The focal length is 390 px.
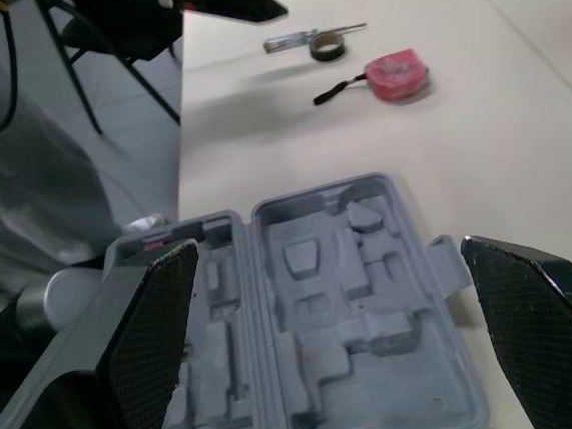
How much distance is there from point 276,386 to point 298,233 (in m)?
0.126

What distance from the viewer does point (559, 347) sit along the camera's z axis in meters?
0.064

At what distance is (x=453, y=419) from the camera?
222 millimetres

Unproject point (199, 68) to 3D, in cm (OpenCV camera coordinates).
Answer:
(-11.4, -19.3, 51.9)

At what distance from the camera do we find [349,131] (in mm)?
391

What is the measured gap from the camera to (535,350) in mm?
71

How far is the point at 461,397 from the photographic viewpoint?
230mm

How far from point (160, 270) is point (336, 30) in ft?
1.615

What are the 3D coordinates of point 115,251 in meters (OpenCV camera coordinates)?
(-0.150, 0.032, 0.347)

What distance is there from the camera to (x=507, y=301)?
0.264 feet

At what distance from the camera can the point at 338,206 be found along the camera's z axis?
328mm

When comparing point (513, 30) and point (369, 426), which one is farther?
point (513, 30)

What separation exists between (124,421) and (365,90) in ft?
1.358

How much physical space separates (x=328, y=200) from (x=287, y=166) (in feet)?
0.233

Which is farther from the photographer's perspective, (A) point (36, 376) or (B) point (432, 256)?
(B) point (432, 256)

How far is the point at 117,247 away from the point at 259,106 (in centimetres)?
21.6

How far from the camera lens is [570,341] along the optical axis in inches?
2.42

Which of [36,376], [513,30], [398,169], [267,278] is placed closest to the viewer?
[36,376]

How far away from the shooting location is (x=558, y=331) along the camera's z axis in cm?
6.4

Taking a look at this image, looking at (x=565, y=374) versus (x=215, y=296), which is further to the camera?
(x=215, y=296)

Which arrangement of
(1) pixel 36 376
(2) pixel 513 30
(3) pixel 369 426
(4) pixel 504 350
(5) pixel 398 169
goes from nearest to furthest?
(1) pixel 36 376
(4) pixel 504 350
(3) pixel 369 426
(5) pixel 398 169
(2) pixel 513 30

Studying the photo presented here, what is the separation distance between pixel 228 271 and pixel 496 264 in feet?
0.831

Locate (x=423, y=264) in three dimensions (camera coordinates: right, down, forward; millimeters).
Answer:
(98, 35, 274)
